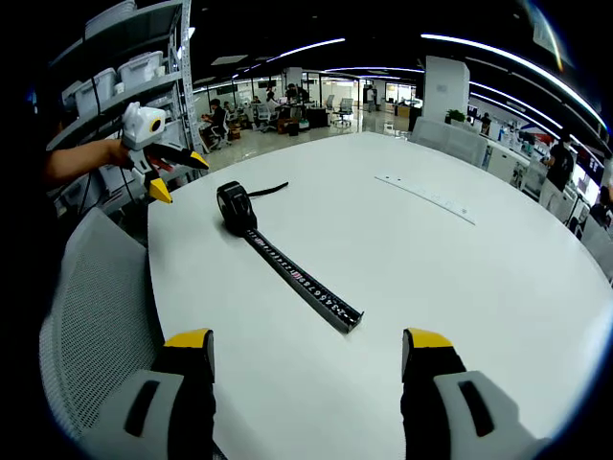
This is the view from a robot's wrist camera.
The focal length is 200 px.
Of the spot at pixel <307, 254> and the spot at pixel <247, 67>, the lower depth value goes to the spot at pixel <307, 254>.
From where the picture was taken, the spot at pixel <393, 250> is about 12.1 inches away.
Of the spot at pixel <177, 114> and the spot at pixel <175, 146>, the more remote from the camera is the spot at pixel <177, 114>.
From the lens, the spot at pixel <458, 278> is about 9.9 inches away.
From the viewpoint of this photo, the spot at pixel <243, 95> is 190.0 inches away.
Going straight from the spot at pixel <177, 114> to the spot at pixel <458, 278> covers 70.7 inches.
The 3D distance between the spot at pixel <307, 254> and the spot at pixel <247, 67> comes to 268.9 inches.
